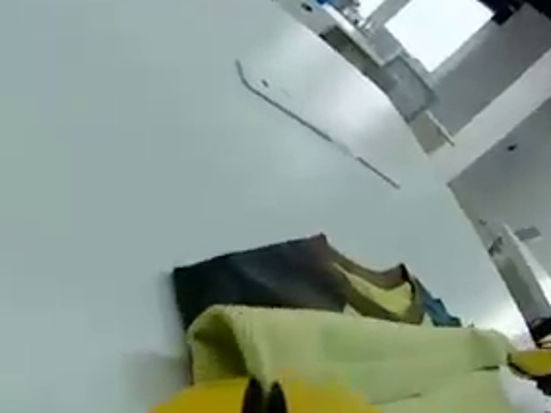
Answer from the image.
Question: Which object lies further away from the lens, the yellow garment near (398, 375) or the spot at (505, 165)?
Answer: spot at (505, 165)

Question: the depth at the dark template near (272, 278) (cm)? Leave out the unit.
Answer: 20.4

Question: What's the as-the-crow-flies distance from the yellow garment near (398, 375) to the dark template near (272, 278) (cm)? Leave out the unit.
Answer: 9.5

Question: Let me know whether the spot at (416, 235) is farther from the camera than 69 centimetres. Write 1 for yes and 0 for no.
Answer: 0

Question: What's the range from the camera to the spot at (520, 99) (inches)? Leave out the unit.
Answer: 156.1

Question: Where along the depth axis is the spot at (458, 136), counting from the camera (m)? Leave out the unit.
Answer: 4.151

